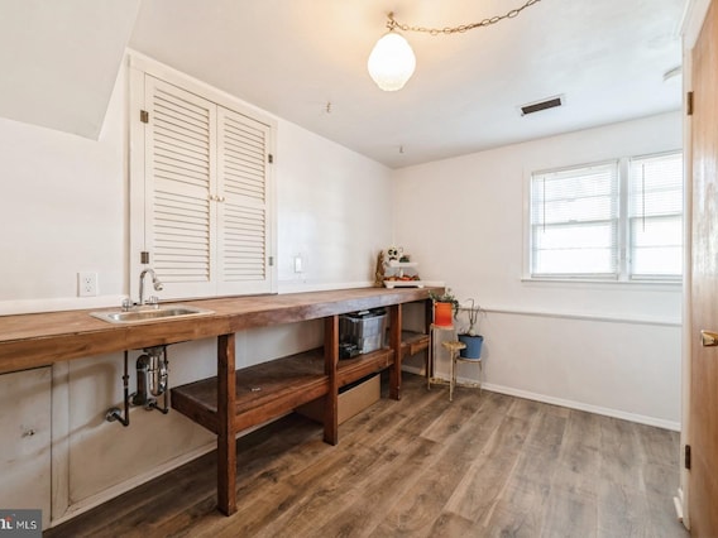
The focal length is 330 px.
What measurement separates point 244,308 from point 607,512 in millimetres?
2159

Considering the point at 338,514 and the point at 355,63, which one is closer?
the point at 338,514

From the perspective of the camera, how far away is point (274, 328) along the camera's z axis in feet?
8.73

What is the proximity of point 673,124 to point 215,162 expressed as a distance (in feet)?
11.5

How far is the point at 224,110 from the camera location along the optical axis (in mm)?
2282

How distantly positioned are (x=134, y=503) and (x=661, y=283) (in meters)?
3.84

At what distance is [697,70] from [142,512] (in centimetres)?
330

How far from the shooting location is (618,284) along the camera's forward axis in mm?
2787

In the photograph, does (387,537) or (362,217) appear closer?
(387,537)

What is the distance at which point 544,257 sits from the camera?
3163 mm

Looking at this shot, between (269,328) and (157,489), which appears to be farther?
(269,328)

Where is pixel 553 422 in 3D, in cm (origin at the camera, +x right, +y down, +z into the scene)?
(156, 124, 265)

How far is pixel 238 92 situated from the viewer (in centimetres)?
229

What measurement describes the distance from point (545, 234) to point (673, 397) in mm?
1595

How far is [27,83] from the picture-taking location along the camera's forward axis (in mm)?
1459

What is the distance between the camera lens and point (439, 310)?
3.24 metres

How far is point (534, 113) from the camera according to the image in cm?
259

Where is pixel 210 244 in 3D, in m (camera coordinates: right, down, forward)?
(-1.00, -0.17, 2.21)

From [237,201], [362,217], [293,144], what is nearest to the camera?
[237,201]

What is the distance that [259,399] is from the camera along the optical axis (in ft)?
6.03

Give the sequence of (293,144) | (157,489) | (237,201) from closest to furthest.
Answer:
(157,489) < (237,201) < (293,144)

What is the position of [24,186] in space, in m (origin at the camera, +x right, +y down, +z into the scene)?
(-1.55, -0.38, 1.52)

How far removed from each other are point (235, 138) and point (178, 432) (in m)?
2.00
